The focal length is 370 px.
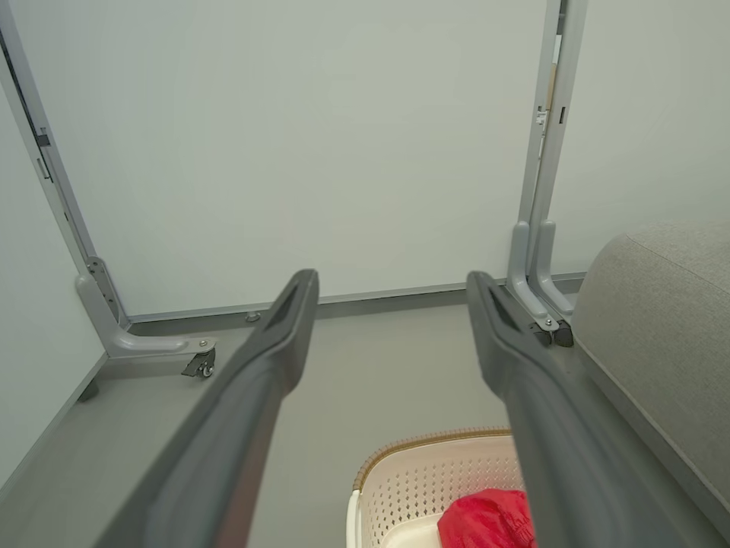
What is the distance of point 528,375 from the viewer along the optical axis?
0.239 ft

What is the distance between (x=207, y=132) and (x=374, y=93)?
0.33 metres

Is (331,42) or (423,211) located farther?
(423,211)

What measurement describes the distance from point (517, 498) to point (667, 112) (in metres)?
0.87

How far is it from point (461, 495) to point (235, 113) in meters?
0.74

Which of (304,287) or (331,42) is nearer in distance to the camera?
(304,287)

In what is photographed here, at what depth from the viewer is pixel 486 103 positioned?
73.8 centimetres

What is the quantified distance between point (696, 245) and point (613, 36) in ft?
1.57

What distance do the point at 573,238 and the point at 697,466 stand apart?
581 mm

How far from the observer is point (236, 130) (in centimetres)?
71.1

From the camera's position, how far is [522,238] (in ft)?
2.89

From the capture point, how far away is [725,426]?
15.91 inches

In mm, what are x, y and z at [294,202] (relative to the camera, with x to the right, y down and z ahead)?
(-146, -152, 791)

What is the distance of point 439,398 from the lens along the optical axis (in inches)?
28.52

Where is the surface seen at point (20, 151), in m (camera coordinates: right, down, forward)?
(-0.533, -0.189, 0.568)

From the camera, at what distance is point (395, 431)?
0.66 m

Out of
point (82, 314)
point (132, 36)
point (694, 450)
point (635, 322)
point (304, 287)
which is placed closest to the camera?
point (304, 287)

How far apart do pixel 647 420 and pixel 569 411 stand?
625 mm

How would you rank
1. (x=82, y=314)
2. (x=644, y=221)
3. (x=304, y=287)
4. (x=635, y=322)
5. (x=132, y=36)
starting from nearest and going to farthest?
(x=304, y=287) < (x=635, y=322) < (x=132, y=36) < (x=82, y=314) < (x=644, y=221)

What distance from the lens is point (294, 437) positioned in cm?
67.3

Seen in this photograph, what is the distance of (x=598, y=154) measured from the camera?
2.651 ft

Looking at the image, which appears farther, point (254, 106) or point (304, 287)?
point (254, 106)

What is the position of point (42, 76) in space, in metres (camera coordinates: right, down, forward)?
(-0.559, -0.341, 0.628)
